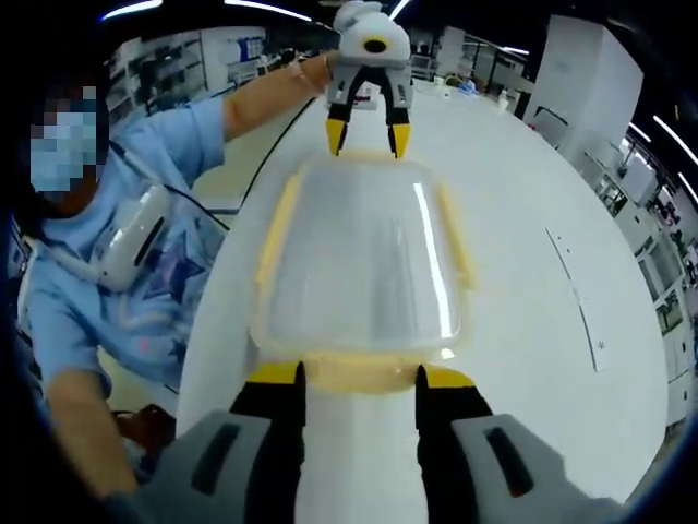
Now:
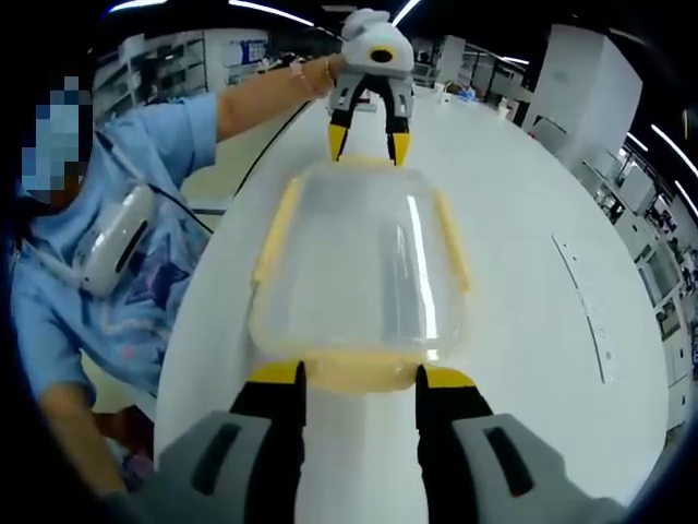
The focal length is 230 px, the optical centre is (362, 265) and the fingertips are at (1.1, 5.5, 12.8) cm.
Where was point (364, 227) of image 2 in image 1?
[365, 224]
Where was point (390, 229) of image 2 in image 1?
[391, 226]
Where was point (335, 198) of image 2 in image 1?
[335, 194]
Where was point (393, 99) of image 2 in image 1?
[391, 90]
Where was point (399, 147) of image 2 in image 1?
[399, 139]
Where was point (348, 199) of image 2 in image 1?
[348, 194]
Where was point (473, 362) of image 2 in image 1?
[473, 361]
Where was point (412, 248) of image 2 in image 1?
[412, 245]
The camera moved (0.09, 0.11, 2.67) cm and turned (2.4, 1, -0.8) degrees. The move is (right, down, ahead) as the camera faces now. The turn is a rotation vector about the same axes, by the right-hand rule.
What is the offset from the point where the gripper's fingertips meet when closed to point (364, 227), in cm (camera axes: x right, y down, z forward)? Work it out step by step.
Same point in image 1: (365, 224)
Lens distortion: small
Corrected for the turn = (365, 224) rotated by (-2.4, -1, 0.8) degrees = (361, 234)
Disparity in y = 234 - 227 = 7 px, too small to triangulate
Depth by eye ≈ 25.7 cm
Right of the camera = (x - centre x) * depth / focal length = (364 - 362) * 25.7 / 230 = 0.2 cm
Down from the camera = (y - centre y) * depth / focal length = (227 - 265) * 25.7 / 230 = -4.2 cm
From the fingertips = (right, down, depth) - fingertips = (0.2, -4.2, 25.7) - (1.1, 5.5, 12.8) = (-0.9, -9.7, 12.9) cm
Is that point where the fingertips would close? no
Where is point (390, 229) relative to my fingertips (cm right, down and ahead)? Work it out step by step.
Same point in image 1: (391, 226)
Lens distortion: small
Corrected for the turn = (391, 226) rotated by (-2.4, -1, 0.8) degrees = (387, 236)
Disparity in y = 236 - 229 = 7 px, too small to triangulate
Depth by eye ≈ 25.8 cm
Right of the camera ≈ 3.3 cm
Down from the camera ≈ -4.0 cm
From the fingertips = (right, down, depth) - fingertips = (3.3, -4.0, 25.8) - (1.1, 5.5, 12.8) = (2.2, -9.5, 13.0) cm
Is that point where the fingertips would close? no
